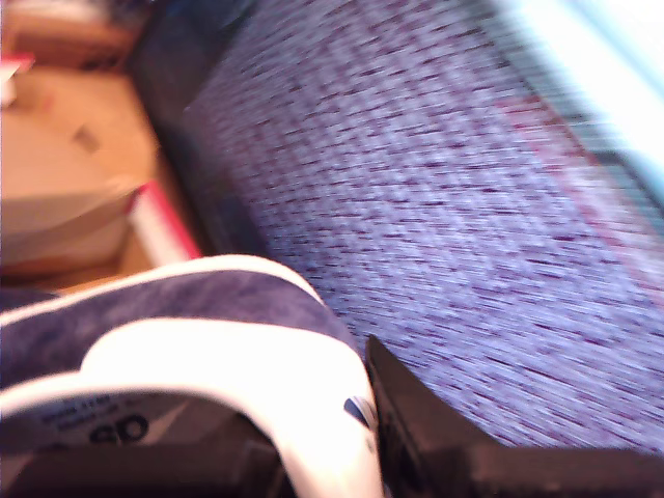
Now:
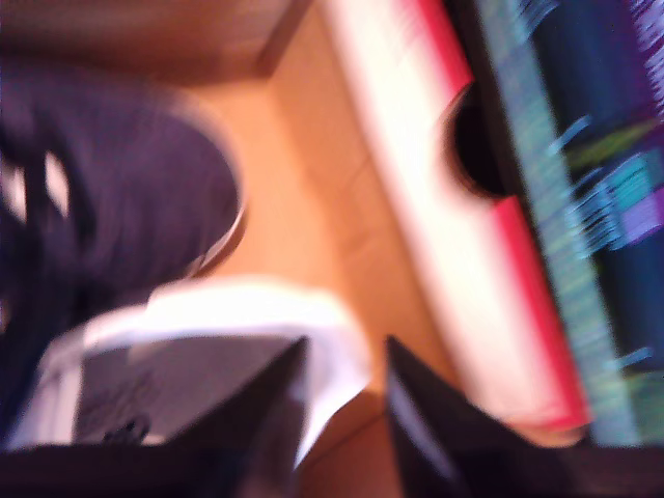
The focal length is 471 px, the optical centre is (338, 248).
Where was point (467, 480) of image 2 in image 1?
on the gripper
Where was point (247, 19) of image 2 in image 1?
[96, 246]
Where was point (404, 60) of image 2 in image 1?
[174, 258]
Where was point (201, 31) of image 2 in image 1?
[68, 256]
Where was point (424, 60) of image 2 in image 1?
[182, 257]
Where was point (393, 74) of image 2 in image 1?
[171, 264]
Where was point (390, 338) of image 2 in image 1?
on the gripper
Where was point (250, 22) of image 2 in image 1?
[99, 247]
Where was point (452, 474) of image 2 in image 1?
on the gripper
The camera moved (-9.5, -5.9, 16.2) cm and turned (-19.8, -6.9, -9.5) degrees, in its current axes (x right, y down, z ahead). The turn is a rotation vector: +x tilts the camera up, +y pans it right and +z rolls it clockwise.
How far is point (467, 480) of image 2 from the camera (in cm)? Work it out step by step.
Same point in image 1: it moves with the camera, so can't triangulate
Depth by eye ≈ 7.1 cm
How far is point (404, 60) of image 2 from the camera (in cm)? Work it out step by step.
Same point in image 1: (174, 258)
Lens distortion: small
Without the rotation = (174, 258) rotated by (19.8, 6.9, 9.5) degrees = (242, 69)
Parallax in x = 242 - 404 = -162 px
Pixels from centre = 242 - 338 = -96 px
Depth = (focal length * move right - pixels from centre * move ahead) / parallax = (471 * (-9.5) - (-96) * 16.2) / (-162) = (-4474.5 - (-1555.2)) / (-162) = -2919.3 / (-162) = 18.0 cm
